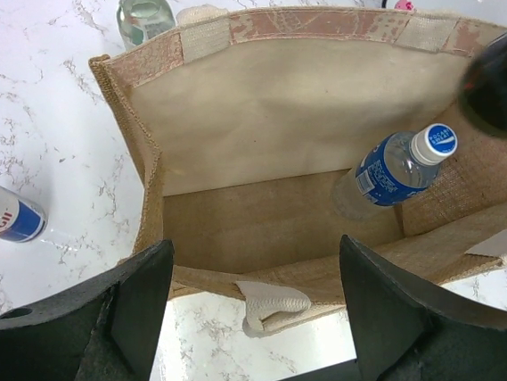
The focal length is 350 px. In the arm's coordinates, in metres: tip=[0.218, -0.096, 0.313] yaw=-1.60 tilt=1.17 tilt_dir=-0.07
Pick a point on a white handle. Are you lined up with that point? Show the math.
White handle: pixel (272, 307)
Spot straight below the gripper: (230, 285)
Error right in the image: about 0.014 m
Error up in the image: about -0.025 m
Image right, in the arm's axes = (cos(yaw), sin(yaw)) = (cos(-1.60), sin(-1.60)) = (-0.029, -1.000)
Image up, in the arm's axes = (-sin(yaw), cos(yaw)) = (1.000, -0.029)
Move = error right * image right + error up * image up = 0.014 * (-0.029, -1.000) + (-0.025) * (1.000, -0.029) = (-0.025, -0.013) m
Goal = tip + move = (0.218, -0.096) + (-0.025, -0.013) = (0.193, -0.109) m
Distance to move = sqrt((-0.025)^2 + (-0.013)^2) = 0.028 m
Lined up (within 0.02 m)? 0.028 >= 0.02, so no
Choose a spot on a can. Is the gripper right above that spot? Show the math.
Can: pixel (5, 215)
Spot straight below the gripper: (230, 285)
Error right in the image: about -0.232 m
Error up in the image: about 0.062 m
Image right, in the arm's axes = (cos(yaw), sin(yaw)) = (cos(-1.60), sin(-1.60)) = (-0.029, -1.000)
Image up, in the arm's axes = (-sin(yaw), cos(yaw)) = (1.000, -0.029)
Move = error right * image right + error up * image up = -0.232 * (-0.029, -1.000) + 0.062 * (1.000, -0.029) = (0.069, 0.230) m
Goal = tip + move = (0.218, -0.096) + (0.069, 0.230) = (0.287, 0.134) m
Distance to move = sqrt(0.069^2 + 0.230^2) = 0.240 m
Lined up (within 0.02 m)? 0.240 >= 0.02, so no
